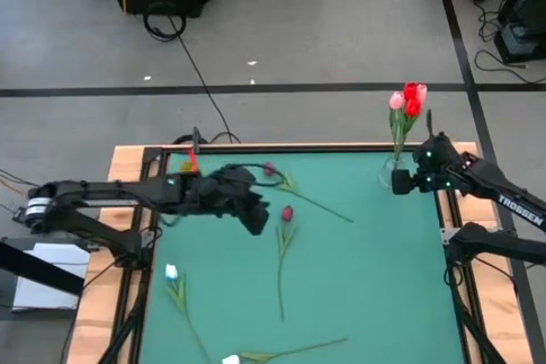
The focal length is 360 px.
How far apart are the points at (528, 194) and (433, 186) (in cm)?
20.5
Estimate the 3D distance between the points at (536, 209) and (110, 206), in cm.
82.3
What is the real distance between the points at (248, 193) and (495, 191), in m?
0.54
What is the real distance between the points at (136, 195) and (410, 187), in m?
0.64
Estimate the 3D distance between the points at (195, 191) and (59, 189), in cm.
24.0
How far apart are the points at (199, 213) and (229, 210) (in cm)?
6.9
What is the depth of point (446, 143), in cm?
79.2
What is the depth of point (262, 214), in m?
0.76
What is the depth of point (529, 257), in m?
0.78
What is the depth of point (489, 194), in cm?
75.5
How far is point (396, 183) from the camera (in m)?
0.90
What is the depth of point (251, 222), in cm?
77.4
